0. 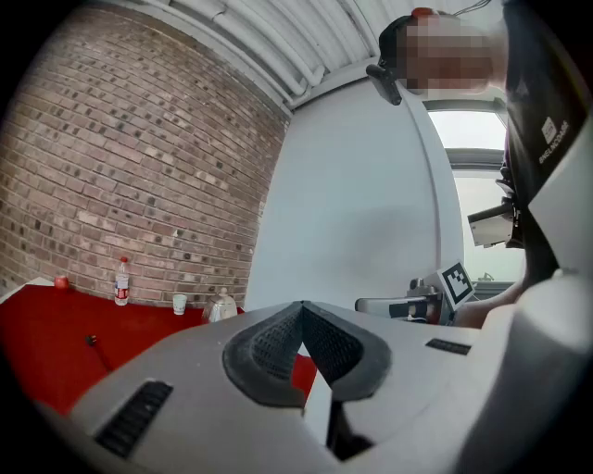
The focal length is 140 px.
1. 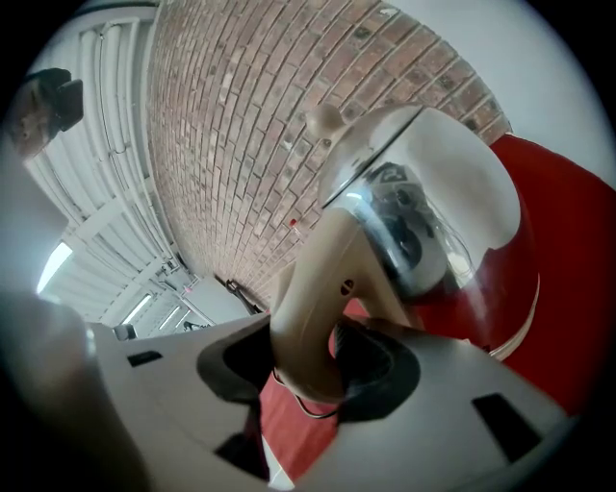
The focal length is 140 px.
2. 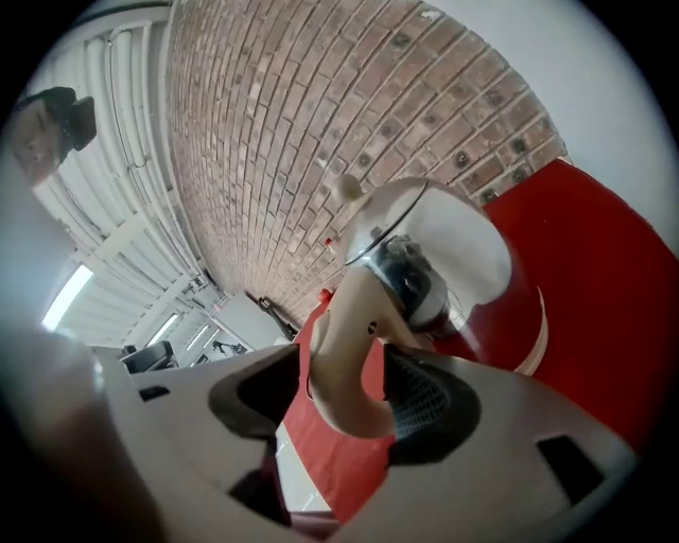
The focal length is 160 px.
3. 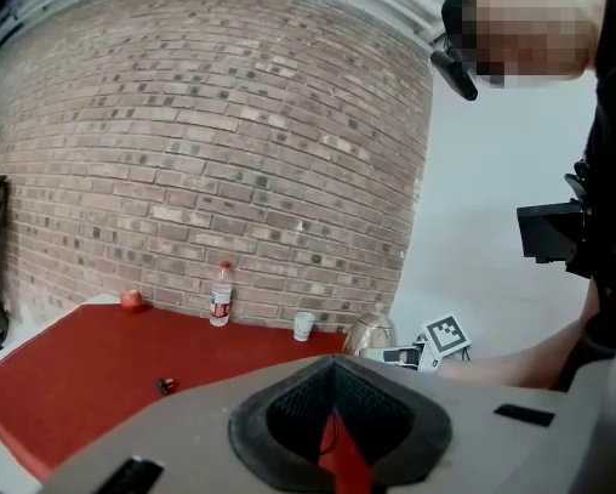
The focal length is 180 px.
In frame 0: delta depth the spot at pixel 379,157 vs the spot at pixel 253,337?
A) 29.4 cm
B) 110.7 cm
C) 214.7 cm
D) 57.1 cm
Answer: D
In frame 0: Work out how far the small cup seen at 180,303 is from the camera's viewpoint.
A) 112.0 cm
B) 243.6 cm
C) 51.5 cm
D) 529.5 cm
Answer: C
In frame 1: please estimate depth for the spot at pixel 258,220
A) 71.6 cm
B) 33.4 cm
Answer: A
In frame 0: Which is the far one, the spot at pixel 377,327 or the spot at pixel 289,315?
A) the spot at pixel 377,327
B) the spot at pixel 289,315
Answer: B
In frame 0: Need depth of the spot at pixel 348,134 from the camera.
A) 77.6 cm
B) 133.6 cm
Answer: A
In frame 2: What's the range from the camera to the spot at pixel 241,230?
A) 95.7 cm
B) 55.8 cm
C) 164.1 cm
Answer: A
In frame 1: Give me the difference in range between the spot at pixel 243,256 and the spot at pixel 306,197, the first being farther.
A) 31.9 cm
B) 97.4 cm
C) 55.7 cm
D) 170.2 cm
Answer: C
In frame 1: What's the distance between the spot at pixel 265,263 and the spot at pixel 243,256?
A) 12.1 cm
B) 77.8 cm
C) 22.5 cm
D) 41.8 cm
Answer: C
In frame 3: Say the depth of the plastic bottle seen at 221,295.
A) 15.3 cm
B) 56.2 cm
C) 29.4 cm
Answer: B
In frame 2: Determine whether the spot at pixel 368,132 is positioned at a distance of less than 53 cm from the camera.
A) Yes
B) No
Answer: A
